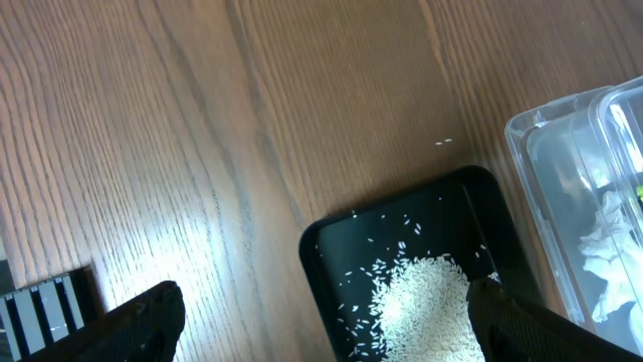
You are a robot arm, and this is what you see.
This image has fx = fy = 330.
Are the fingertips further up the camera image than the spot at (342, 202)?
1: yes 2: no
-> 2
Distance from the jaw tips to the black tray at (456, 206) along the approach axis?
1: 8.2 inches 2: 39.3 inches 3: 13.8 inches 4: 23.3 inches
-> 1
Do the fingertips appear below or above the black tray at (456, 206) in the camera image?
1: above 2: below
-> 2
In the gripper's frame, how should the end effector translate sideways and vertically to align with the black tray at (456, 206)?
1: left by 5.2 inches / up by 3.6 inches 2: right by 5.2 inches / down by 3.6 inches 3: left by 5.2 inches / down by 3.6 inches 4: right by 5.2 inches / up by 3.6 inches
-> 2
